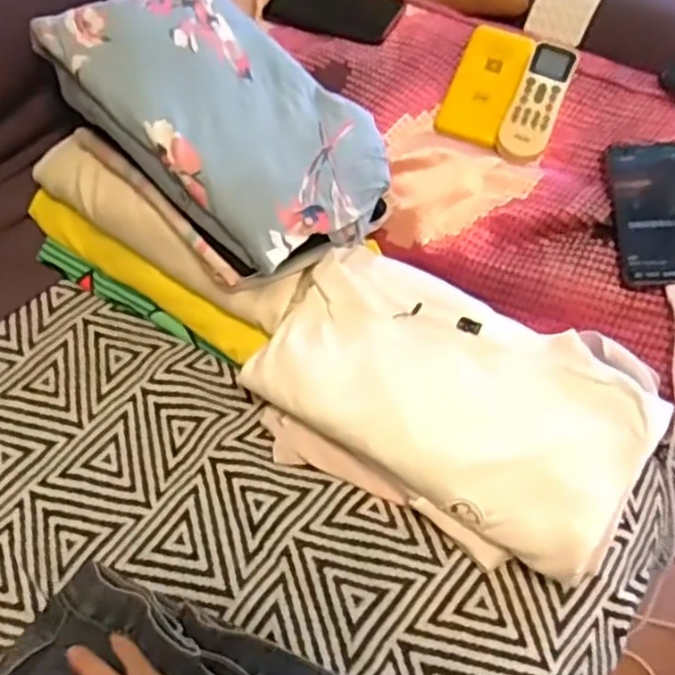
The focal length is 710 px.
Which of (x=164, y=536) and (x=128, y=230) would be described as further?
(x=128, y=230)

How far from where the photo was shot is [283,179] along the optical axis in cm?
59.8

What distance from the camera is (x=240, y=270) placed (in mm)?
619

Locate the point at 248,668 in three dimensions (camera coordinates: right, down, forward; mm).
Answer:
(-65, 242, 498)

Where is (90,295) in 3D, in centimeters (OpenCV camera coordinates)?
(-26.9, -4.6, 76.0)

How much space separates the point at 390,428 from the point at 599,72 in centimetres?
48.1

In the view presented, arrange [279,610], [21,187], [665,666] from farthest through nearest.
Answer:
[665,666] > [21,187] > [279,610]

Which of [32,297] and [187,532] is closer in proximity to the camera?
[187,532]

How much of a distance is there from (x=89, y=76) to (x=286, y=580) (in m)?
0.458

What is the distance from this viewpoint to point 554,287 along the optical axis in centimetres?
68.6

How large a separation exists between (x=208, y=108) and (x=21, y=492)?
14.77 inches

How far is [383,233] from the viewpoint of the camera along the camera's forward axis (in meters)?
0.740

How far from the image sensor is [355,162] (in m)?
0.626

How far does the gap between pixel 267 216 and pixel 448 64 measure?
362 mm

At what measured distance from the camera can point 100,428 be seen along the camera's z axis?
656 millimetres

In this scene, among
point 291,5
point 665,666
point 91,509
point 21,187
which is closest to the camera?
point 91,509

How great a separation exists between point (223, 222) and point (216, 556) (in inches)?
10.89

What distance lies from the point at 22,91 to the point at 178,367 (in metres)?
0.321

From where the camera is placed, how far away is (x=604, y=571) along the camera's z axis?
595 millimetres

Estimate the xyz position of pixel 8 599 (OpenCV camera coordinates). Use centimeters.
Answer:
(-27.2, 21.6, 54.8)

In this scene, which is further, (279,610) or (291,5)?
(291,5)

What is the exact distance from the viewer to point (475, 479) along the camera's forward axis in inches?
22.03

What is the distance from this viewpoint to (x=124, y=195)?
0.687 meters
